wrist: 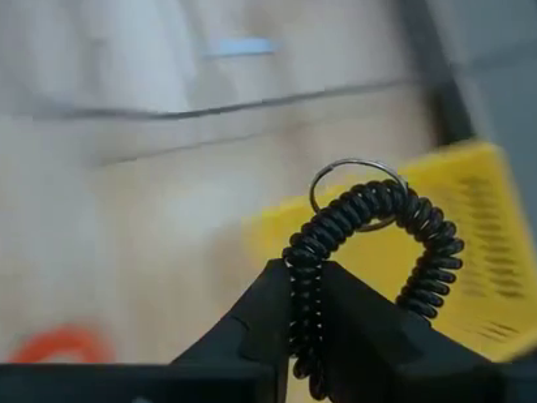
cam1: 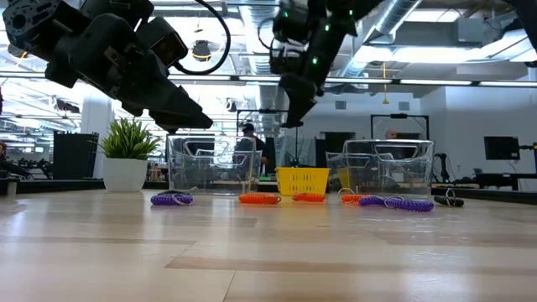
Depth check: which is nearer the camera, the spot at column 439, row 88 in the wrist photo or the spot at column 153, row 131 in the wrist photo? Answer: Should be the spot at column 153, row 131 in the wrist photo.
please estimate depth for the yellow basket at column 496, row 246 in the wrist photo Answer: 247 mm or so.
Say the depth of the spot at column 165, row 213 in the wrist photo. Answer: It's 236 mm away.
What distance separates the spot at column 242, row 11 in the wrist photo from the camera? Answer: Depth: 268 mm.
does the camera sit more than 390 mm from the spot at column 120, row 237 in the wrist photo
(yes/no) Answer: no
